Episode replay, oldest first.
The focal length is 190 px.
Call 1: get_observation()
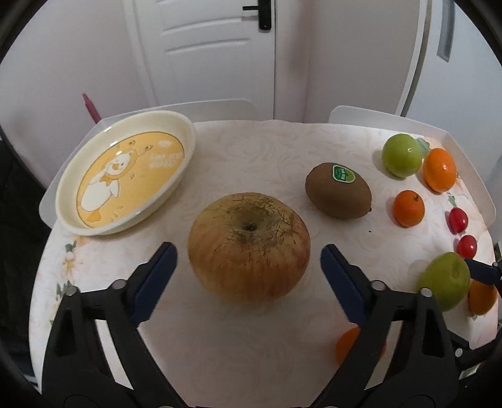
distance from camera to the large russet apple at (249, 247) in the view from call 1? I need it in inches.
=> Around 3.3 inches.
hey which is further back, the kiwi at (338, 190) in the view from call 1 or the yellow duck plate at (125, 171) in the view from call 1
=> The yellow duck plate, it's more distant.
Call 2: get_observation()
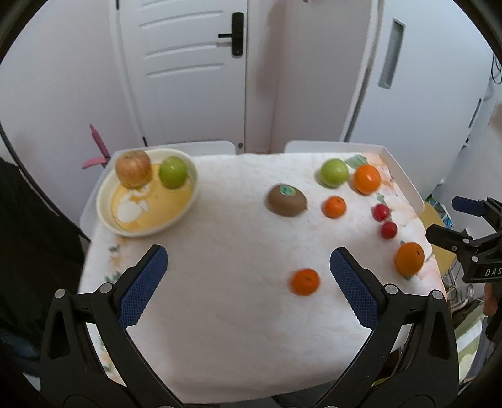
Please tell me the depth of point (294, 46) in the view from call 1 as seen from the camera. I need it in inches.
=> 30.8 inches from the camera.
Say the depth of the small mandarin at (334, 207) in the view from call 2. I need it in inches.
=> 11.3 inches, roughly.
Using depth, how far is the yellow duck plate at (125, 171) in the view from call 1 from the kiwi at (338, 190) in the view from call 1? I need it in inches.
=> 9.1 inches
